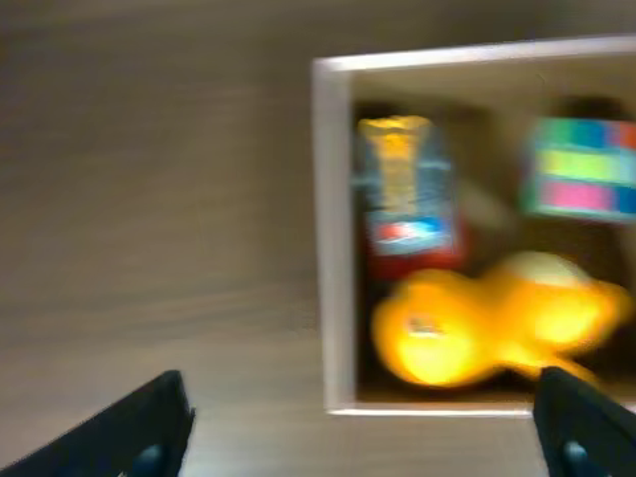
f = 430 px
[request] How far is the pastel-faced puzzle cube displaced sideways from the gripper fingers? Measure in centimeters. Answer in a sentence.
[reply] The left-right offset of the pastel-faced puzzle cube with respect to the end effector is 13.0 cm to the right.
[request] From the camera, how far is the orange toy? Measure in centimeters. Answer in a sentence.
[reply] From the lens, the orange toy is about 21.9 cm away.
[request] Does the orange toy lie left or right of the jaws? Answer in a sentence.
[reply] With the gripper as reference, the orange toy sits to the right.
